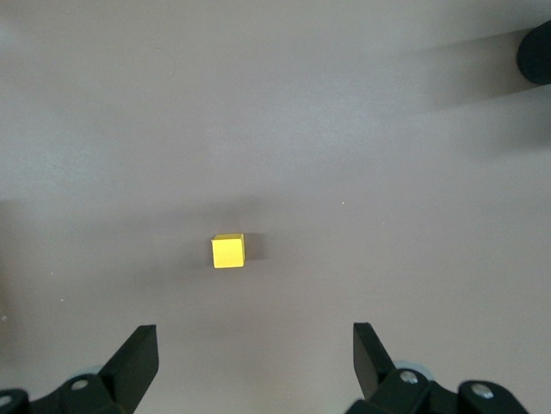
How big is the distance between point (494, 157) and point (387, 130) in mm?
193

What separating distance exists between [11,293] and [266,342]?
1.621 feet

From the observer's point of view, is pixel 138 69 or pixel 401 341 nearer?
pixel 138 69

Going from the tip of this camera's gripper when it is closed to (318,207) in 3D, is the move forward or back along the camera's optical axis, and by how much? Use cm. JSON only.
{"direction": "forward", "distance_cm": 42.9}

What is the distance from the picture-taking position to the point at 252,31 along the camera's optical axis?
21.57 inches

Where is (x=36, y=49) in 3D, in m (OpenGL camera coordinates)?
(-0.407, 0.268, -0.558)

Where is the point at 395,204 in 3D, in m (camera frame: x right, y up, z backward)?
(0.209, 0.006, -0.589)

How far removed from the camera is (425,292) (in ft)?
2.01

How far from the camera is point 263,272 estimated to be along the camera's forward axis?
0.61m

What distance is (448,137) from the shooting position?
56.9 cm

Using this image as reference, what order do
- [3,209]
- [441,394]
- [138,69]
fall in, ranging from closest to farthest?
[441,394], [138,69], [3,209]

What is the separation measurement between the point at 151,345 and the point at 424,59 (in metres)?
0.59

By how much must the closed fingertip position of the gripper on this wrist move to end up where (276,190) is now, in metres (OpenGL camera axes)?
(0.009, 0.092, -0.425)

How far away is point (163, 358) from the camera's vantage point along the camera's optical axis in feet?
2.11

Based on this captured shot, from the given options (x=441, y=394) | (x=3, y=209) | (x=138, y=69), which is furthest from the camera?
(x=3, y=209)

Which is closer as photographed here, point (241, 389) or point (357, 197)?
point (357, 197)

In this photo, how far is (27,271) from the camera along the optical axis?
2.036 ft

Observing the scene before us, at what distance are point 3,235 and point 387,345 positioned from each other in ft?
2.46

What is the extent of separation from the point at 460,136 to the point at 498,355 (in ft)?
1.39

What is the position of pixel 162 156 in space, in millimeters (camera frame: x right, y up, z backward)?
(-202, 91, -584)

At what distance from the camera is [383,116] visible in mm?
565

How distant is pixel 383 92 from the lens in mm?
559

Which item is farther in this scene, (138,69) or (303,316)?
(303,316)

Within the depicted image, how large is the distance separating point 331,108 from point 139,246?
0.42 m

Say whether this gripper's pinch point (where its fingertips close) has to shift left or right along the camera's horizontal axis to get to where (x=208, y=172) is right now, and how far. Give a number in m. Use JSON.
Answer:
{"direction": "left", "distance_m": 0.110}

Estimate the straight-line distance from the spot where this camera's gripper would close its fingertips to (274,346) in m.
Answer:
0.52

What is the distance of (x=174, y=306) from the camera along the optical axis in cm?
62.7
